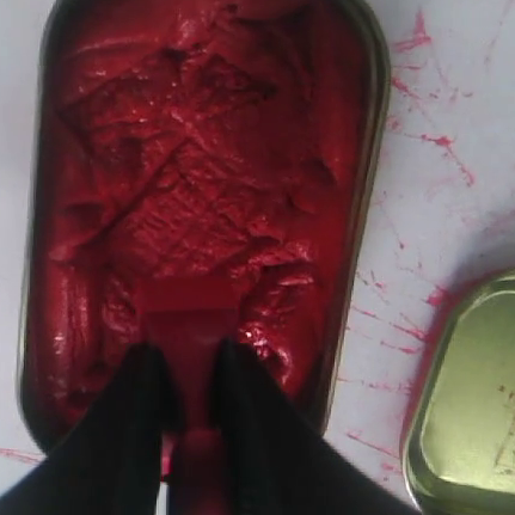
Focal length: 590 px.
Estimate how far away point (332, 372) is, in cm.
17.2
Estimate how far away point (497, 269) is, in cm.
17.4
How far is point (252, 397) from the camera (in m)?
0.092
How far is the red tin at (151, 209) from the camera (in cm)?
16.2
